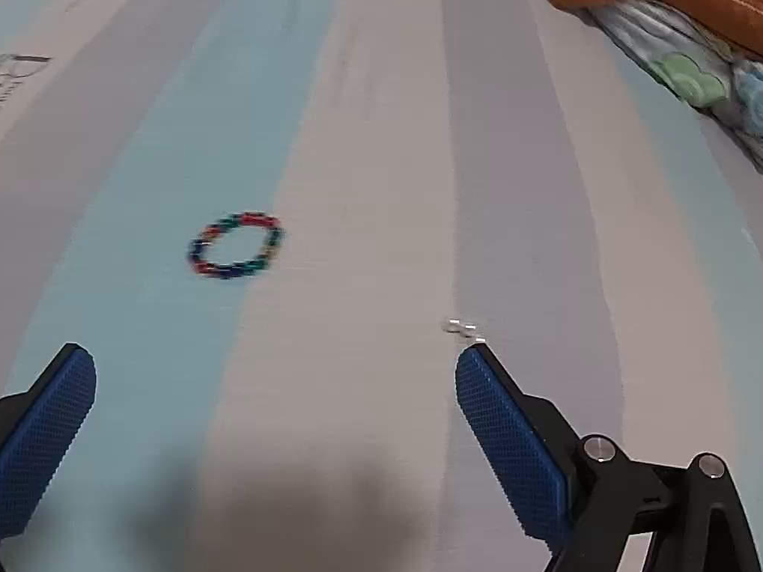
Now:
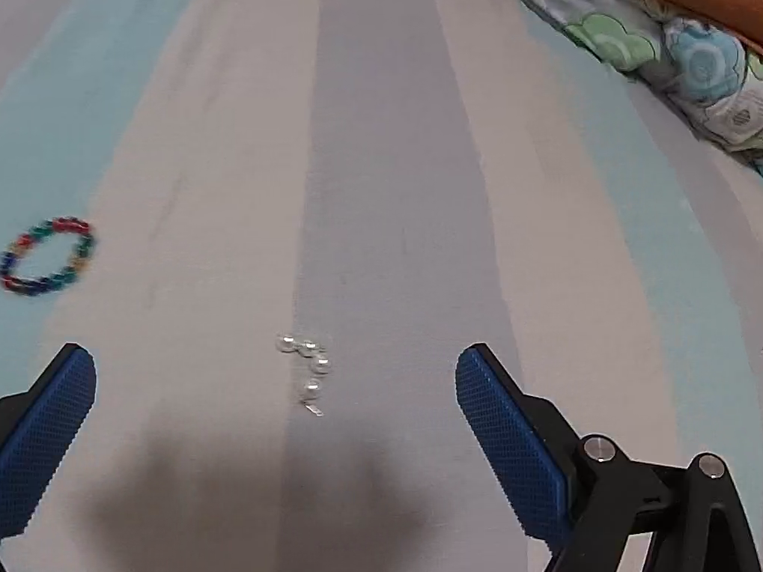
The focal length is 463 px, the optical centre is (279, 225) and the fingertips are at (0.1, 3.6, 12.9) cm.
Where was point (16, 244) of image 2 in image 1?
[205, 233]
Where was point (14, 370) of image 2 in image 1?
[212, 345]
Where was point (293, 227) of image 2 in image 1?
[447, 232]
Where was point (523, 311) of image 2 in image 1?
[622, 317]
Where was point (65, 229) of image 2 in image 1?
[252, 222]
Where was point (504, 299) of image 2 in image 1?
[607, 305]
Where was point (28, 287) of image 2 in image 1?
[222, 272]
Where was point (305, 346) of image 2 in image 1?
[466, 327]
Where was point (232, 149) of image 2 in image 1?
[389, 163]
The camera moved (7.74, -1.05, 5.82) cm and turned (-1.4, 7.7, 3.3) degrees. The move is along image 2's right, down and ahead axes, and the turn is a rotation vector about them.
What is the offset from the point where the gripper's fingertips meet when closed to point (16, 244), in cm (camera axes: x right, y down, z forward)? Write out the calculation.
In image 1: (205, 233)
Lens distortion: too large to triangulate
Estimated depth ≈ 28.1 cm
Right of the camera ≈ -18.0 cm
Down from the camera ≈ 1.3 cm
From the fingertips = (right, down, depth) − fingertips = (-18.0, 1.3, 28.1) − (0.1, 3.6, 12.9) = (-18.1, -2.3, 15.2) cm
Between the fingers? no
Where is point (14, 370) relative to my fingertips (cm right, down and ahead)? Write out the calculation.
In image 1: (212, 345)
Lens distortion: too large to triangulate
Estimated depth ≈ 23.3 cm
Right of the camera ≈ -15.8 cm
Down from the camera ≈ 8.7 cm
From the fingertips = (right, down, depth) − fingertips = (-15.8, 8.7, 23.3) − (0.1, 3.6, 12.9) = (-15.9, 5.1, 10.4) cm
Between the fingers? no
